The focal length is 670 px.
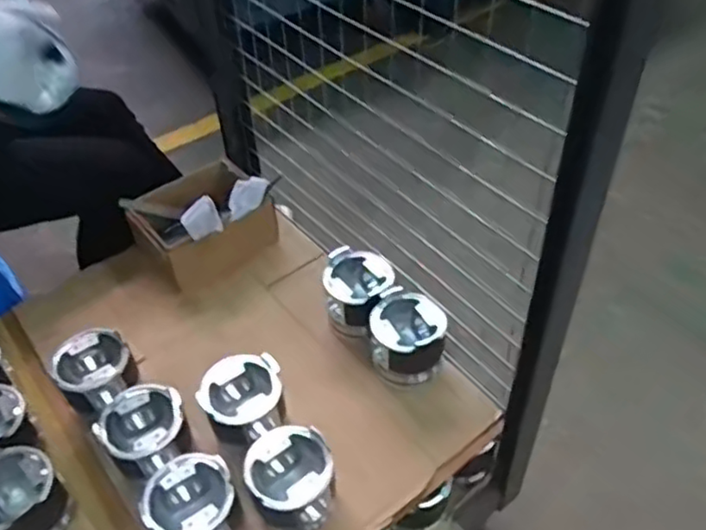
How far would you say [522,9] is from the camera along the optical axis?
2.08 metres

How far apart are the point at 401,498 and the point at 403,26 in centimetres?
172.2

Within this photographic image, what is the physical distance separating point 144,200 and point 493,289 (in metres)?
0.94

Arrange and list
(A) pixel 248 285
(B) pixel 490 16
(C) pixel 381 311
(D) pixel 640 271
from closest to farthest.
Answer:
(C) pixel 381 311
(A) pixel 248 285
(D) pixel 640 271
(B) pixel 490 16

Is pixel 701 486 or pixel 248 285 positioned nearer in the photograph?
pixel 248 285

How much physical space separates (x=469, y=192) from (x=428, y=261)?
0.53 m

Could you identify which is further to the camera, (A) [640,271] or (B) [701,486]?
(A) [640,271]

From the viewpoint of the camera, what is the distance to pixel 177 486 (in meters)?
0.76

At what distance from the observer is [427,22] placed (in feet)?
7.06

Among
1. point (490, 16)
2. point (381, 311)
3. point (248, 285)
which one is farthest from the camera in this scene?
point (490, 16)

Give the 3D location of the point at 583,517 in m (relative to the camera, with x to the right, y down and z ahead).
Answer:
(0.391, 0.428, 1.129)

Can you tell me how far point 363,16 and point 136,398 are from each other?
181.0 cm

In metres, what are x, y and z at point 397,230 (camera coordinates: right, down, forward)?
(0.105, -0.080, 1.568)

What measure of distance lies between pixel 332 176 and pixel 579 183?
1.02m

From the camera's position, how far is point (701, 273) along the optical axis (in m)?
1.62

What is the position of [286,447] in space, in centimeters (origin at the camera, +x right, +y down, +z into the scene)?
(-7.9, 21.4, 78.3)

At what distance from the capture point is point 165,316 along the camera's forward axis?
103.3cm

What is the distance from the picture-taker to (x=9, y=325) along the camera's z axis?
100.2 centimetres

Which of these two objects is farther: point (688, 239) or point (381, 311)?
point (688, 239)

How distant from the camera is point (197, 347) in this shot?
1010mm

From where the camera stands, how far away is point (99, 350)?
905 mm

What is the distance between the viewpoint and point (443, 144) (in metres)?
2.12

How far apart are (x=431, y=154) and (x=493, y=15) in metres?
0.49
